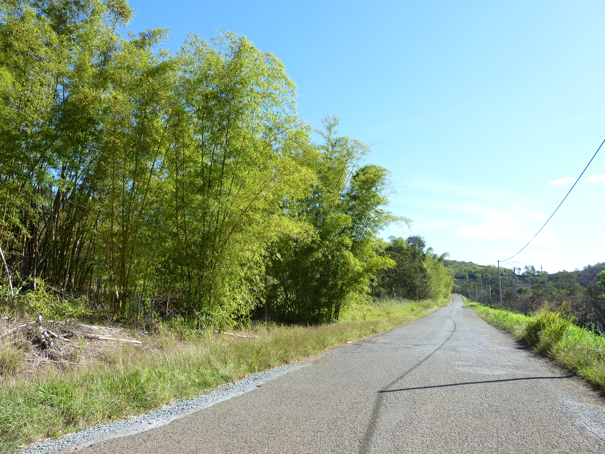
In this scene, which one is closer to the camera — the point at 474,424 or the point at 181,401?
the point at 474,424

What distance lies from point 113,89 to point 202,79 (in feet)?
5.45

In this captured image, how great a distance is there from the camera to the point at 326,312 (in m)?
11.9

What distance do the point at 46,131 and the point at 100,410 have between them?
203 inches

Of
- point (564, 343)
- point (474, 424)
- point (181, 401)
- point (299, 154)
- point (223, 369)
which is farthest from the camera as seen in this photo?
point (299, 154)

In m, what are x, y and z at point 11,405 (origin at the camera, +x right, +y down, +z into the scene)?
(-2.38, 1.46, 2.89)

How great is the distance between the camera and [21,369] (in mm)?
4000

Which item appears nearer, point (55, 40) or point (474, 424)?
point (474, 424)

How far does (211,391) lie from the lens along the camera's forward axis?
4.19 m

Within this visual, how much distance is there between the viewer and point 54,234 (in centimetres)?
699

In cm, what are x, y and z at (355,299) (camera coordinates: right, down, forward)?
(190, 263, 1275)

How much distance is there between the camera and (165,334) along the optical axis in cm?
622

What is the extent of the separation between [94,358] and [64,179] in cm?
374

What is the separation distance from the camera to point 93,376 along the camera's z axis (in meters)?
3.83

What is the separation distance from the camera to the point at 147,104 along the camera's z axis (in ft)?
20.9

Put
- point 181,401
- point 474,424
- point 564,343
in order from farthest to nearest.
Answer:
point 564,343 → point 181,401 → point 474,424

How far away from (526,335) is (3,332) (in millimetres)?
11300

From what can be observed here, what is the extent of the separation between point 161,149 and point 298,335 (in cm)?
475

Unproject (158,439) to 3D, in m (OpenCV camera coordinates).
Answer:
(-1.15, 1.69, 2.82)

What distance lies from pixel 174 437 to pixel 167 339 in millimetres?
3147

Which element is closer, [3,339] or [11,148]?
[3,339]

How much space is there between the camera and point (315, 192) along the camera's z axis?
37.2 feet

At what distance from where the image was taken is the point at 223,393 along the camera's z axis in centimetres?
412
